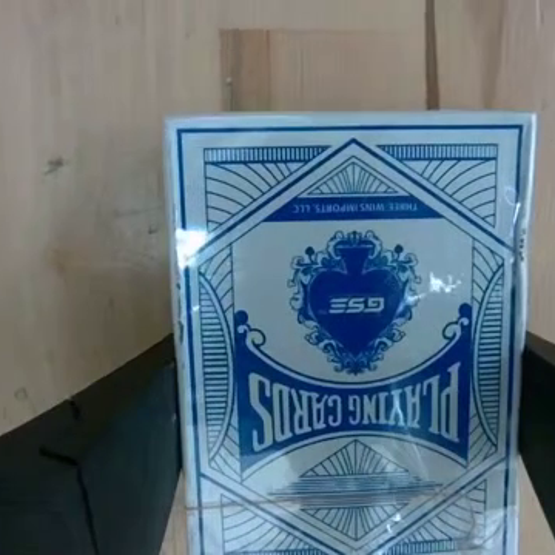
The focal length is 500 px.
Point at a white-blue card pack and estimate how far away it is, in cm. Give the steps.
Position in the image: (349, 218)
Opposite edges: (176, 333), (523, 333)
Apparent size = 523 - 176 = 347 px
Real size: about 6.0 cm
Distance from the camera = focal length * real size / apparent size = 500 * 6.0 / 347 = 8.6 cm
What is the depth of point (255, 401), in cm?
8.7
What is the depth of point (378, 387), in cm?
8.8
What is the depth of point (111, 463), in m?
0.067
